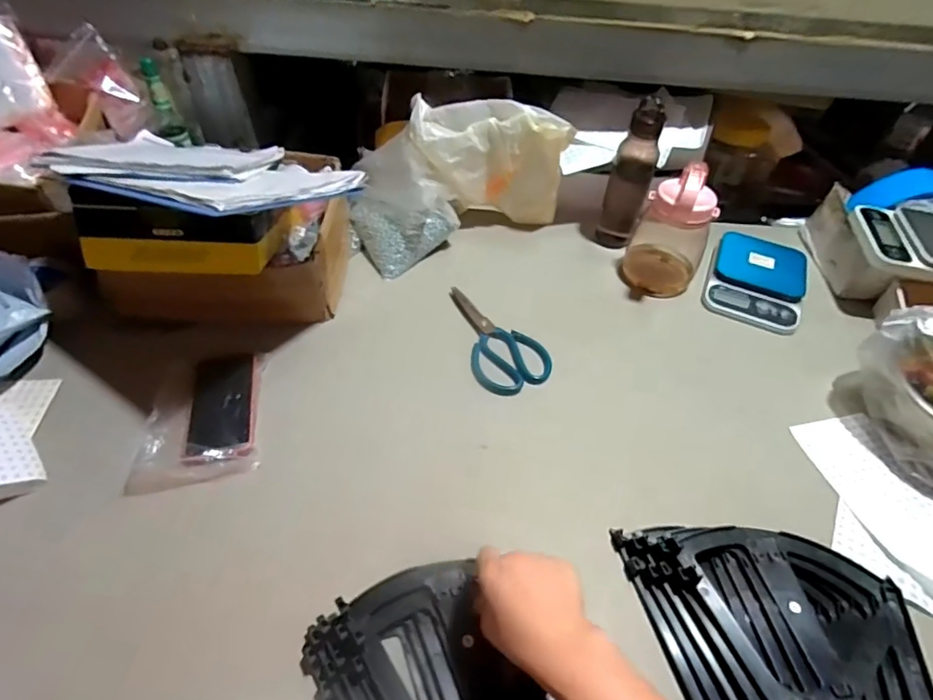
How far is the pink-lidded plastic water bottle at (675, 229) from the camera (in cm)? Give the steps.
Edge pixels: (705, 162), (645, 294)
Actual span ≈ 22.6 cm
Apparent span = √((705 - 645)² + (294 - 162)²) = 145 px
Focal length ≈ 530 px
Distance from the camera = focal length × actual span / apparent span = 530 × 22.6 / 145 = 82.6 cm
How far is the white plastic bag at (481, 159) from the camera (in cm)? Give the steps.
Edge pixels: (408, 135), (561, 173)
Actual span ≈ 26.9 cm
Apparent span = √((561 - 408)² + (173 - 135)²) = 158 px
Distance from the camera = focal length × actual span / apparent span = 530 × 26.9 / 158 = 90.2 cm
